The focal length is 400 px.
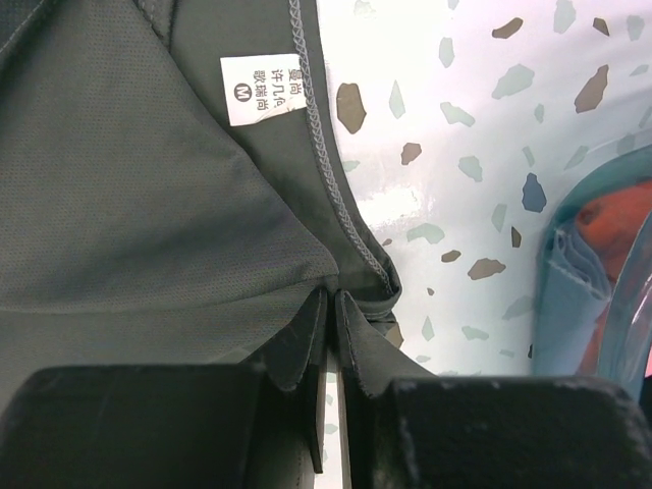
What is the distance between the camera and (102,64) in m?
0.145

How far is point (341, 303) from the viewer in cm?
12.6

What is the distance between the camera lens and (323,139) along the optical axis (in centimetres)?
17.0

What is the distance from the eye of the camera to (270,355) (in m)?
0.085

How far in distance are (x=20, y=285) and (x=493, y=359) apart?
0.238 m

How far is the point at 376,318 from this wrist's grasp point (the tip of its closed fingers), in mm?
60

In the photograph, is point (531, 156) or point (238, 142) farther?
point (531, 156)

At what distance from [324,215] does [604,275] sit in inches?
4.81

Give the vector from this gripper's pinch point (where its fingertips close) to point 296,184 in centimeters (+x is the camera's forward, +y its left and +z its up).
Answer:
(2.6, 1.5, 4.7)

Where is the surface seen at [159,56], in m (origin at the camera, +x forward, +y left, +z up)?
(0.147, 0.065, 0.072)

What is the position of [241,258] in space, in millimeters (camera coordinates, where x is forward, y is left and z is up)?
(172, 39, -3)

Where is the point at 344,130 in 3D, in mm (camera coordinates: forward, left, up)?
(174, -5, 52)

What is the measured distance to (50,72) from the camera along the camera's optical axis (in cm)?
14.4

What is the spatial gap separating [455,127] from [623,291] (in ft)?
0.314

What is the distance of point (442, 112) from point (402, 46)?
3.3cm

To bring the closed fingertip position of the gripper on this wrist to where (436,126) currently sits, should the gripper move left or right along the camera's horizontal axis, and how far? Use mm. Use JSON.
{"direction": "right", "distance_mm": 47}

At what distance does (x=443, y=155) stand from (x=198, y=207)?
0.367 ft

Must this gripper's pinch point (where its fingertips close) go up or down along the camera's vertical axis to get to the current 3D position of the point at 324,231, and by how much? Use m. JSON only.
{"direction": "up", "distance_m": 0.027}

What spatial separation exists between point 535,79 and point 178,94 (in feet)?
0.507

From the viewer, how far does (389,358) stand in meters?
0.085

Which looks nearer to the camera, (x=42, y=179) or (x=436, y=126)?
(x=42, y=179)

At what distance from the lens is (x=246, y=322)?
7.14 inches

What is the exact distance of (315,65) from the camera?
161mm

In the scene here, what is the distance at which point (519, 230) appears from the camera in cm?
20.7

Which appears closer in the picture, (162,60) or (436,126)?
(162,60)
